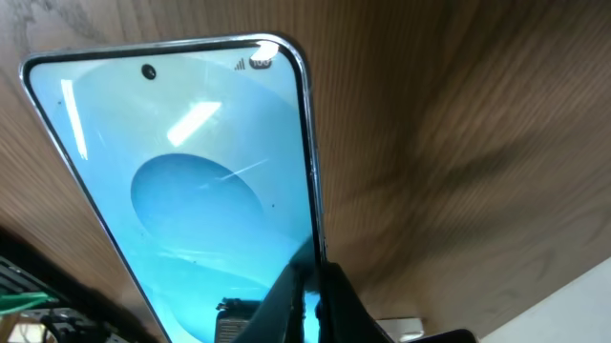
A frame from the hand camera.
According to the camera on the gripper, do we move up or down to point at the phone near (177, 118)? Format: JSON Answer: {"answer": "up"}
